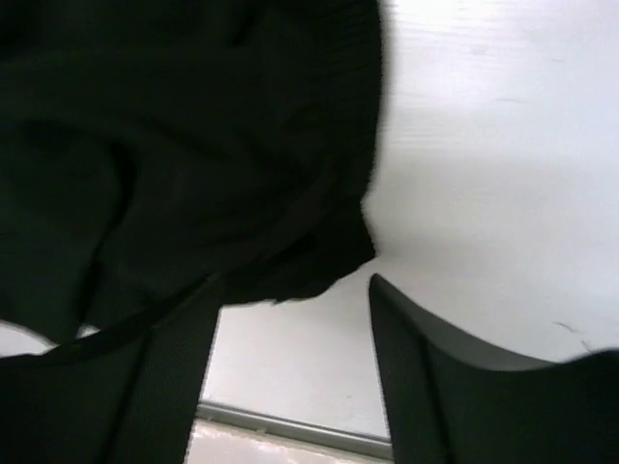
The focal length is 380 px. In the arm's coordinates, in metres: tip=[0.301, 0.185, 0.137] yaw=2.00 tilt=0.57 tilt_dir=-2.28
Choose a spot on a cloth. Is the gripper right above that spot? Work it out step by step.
Cloth: at (183, 145)
Where the gripper would land: (344, 201)
Offset right in the image: about -0.106 m
Offset up in the image: about 0.036 m
Image right, in the arm's axes = (cos(yaw), sin(yaw)) = (cos(2.00), sin(2.00)) = (-0.416, 0.909)
Image up, in the arm's axes = (-sin(yaw), cos(yaw)) = (-0.909, -0.416)
Move = offset right * image right + offset up * image up = -0.106 * (-0.416, 0.909) + 0.036 * (-0.909, -0.416) = (0.011, -0.111) m
Target = tip + move = (0.301, 0.185) + (0.011, -0.111) = (0.312, 0.074) m
Distance to move = sqrt(0.011^2 + (-0.111)^2) = 0.112 m
Lined up (within 0.02 m)? 0.112 >= 0.02, so no
